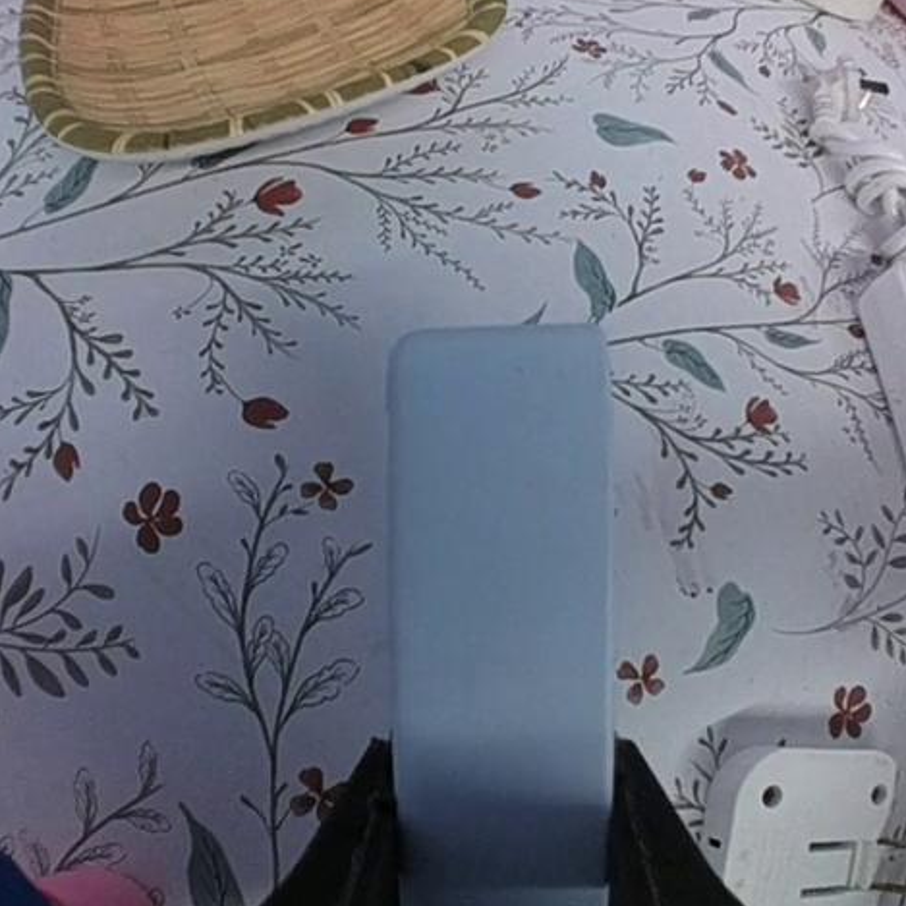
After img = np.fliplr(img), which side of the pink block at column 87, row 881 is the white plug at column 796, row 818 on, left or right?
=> left
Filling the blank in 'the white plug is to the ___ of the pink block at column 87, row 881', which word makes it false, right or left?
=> left
